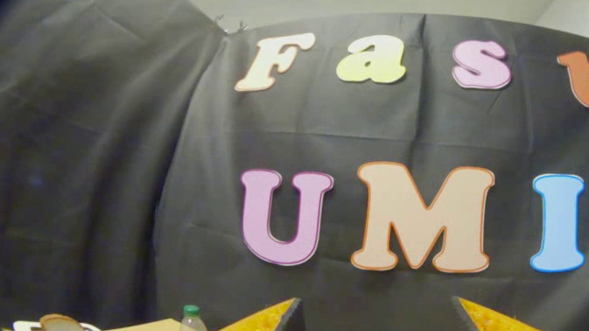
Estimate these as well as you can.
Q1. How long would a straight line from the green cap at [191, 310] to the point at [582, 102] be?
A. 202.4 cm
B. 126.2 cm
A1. B.

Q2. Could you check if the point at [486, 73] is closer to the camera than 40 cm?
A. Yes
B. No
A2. B.

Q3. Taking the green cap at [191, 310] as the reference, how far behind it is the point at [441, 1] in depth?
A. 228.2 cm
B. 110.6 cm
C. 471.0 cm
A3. B.

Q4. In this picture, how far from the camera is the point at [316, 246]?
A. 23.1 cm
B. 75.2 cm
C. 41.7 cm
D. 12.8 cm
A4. B.

